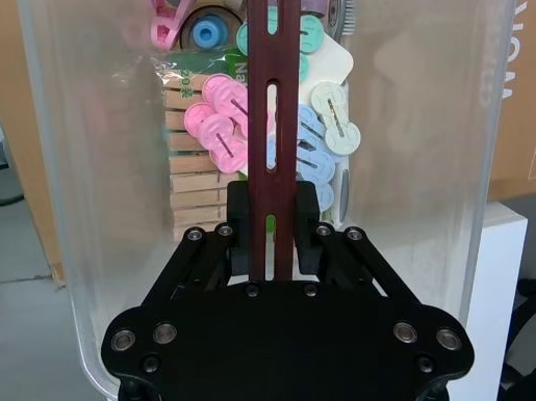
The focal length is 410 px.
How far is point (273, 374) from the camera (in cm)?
9.9
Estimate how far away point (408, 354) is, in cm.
10.3
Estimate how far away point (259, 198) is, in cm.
16.4
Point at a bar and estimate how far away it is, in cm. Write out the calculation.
Location: (273, 58)
Edges: (248, 91), (298, 91)
Apparent size = 298 − 248 = 50 px
Physical size ≈ 1.9 cm
Depth = focal length × physical size / apparent size = 410 × 1.9 / 50 = 15.6 cm
